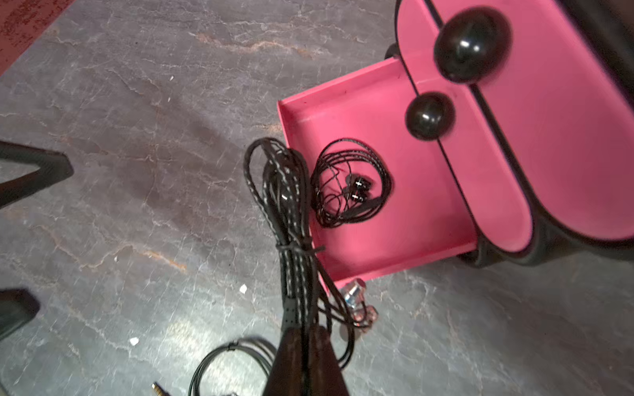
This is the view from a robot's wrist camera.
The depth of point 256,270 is 26.0 centimetres.
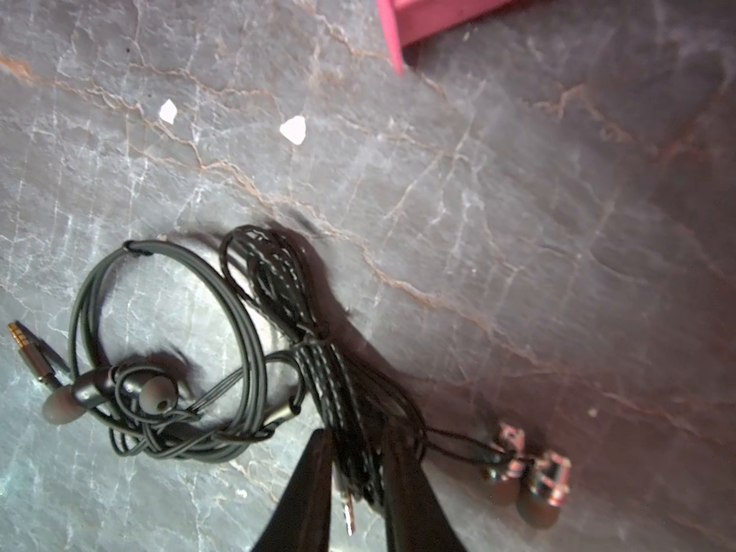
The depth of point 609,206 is 9.3 centimetres.
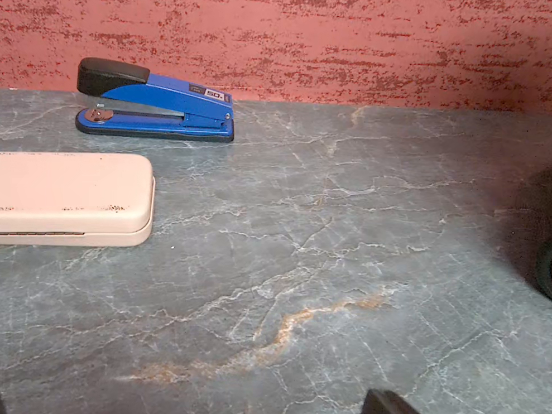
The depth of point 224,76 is 44.0 centimetres.
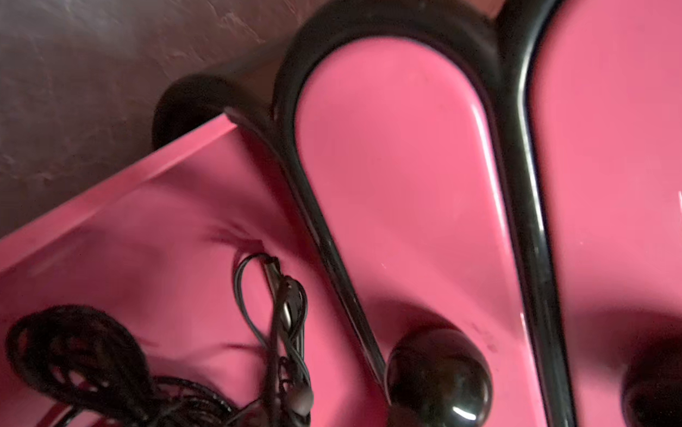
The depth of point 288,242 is 17.7 centimetres.
